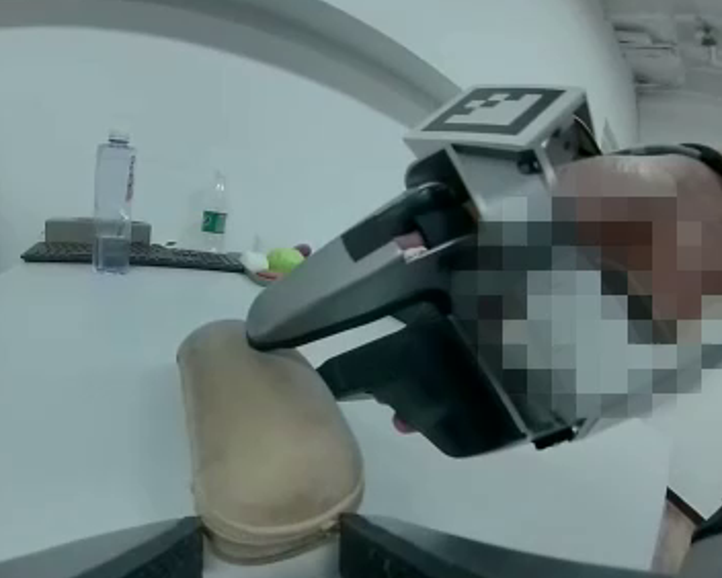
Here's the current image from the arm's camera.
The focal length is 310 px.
In this image, the depth of the surface at (185, 529) is roughly 0.061m.
The depth of the surface at (501, 538) is 0.144m.
The estimated depth of the surface at (448, 154) from the camera is 0.131m.
Relative to the camera, the surface at (226, 199) sits at a depth of 0.816m.
The depth at the surface at (536, 224) is 0.102m.
Comparing how far the surface at (296, 240) and the surface at (433, 265) are from the camera, the nearer is the surface at (433, 265).
The 3D distance between the surface at (226, 199) and the surface at (501, 538) comes to 0.899m.
